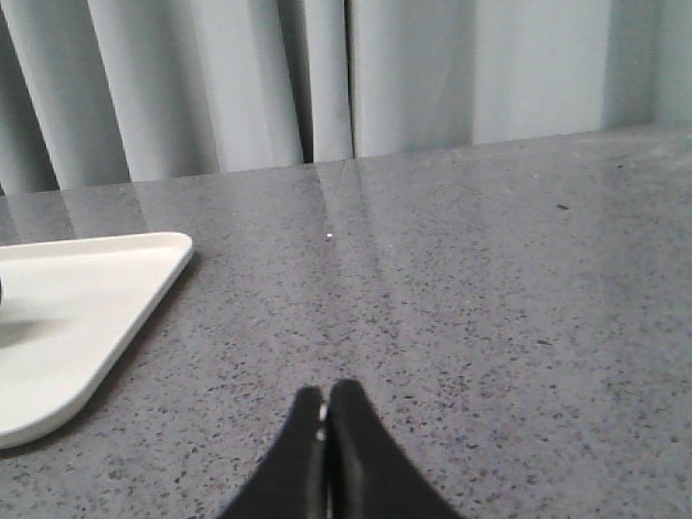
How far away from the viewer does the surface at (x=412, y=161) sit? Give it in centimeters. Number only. 59.1
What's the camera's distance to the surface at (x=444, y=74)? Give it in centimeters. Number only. 62.5
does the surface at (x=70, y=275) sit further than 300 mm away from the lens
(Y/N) Y
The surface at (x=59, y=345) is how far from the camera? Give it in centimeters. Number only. 34.4
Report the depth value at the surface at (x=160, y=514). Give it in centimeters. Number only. 22.5
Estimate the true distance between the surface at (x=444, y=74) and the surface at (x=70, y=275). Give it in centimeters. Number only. 39.6
